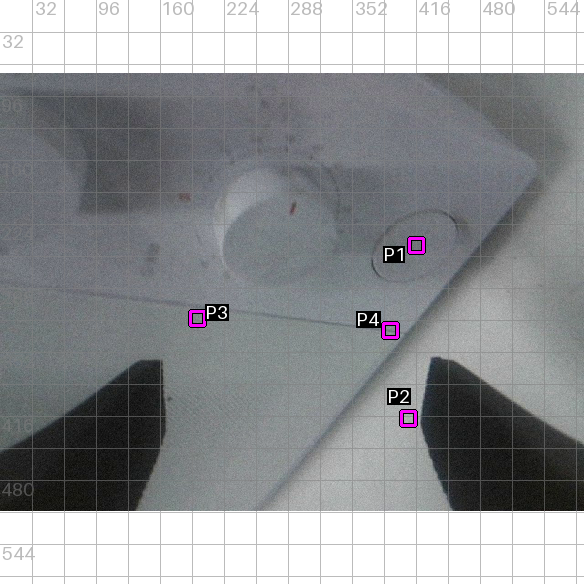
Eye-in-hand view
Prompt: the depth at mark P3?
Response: 17.6cm.

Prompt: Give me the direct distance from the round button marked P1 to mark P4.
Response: 5.1cm.

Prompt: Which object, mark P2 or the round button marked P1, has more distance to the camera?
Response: Mark P2.

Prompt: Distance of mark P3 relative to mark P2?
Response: 12.2cm.

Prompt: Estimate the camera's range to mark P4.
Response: 21.2cm.

